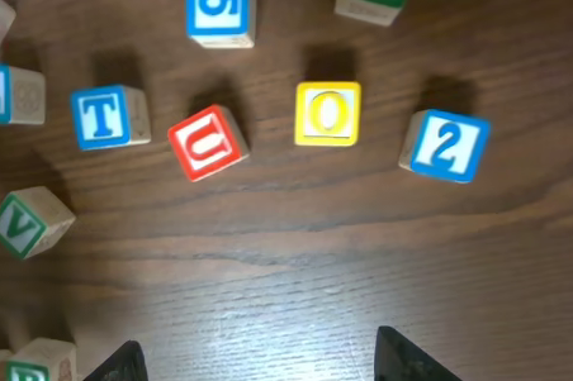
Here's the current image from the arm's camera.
To grasp the yellow block at (x=330, y=100), the jaws have to slide right.
In the photo, the red-lettered cube at (x=208, y=143) is found to the left of the gripper.
Along the gripper's pointing direction, the yellow block at (x=330, y=100) lies ahead of the fingertips by 13 centimeters.
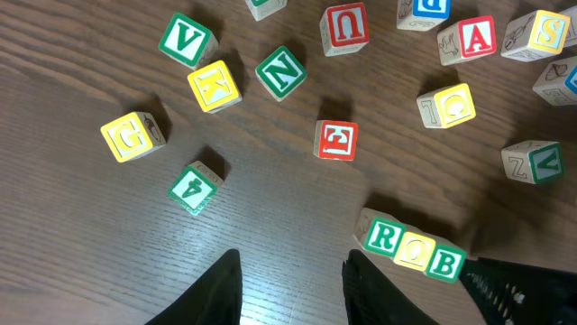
To grasp the red-lettered cube at (x=335, y=132), the jaws have to slide right.
In the photo, the yellow block at (x=416, y=251) is found to the right of the gripper.
Along the gripper's pointing direction, the yellow block at (x=416, y=251) lies ahead of the fingertips by 12 centimeters.
